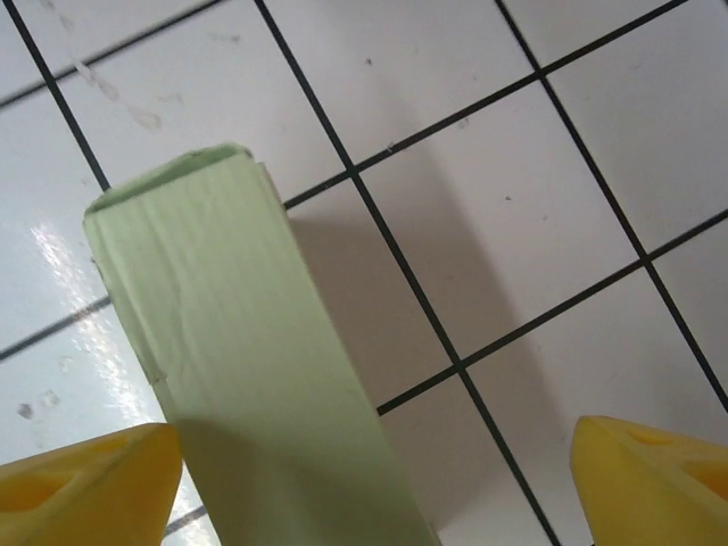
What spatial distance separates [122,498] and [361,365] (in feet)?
0.430

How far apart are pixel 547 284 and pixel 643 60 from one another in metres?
0.118

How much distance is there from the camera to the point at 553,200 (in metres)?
0.206

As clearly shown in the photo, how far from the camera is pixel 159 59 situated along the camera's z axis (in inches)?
7.98

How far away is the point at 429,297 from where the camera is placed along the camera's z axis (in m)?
0.201

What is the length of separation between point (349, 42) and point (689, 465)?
8.00 inches

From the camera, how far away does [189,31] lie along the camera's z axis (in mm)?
204

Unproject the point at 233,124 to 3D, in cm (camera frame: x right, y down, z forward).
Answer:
(-5.9, -6.9, 20.2)

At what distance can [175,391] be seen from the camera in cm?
9.5

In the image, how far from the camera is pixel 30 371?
19.2 centimetres

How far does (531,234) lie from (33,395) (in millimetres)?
231

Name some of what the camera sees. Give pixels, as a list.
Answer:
- box (228, 341)

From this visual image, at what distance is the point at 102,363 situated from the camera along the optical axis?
0.194 m

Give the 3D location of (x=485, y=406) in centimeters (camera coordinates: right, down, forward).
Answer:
(5.4, 5.7, 20.0)

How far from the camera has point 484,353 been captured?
201mm
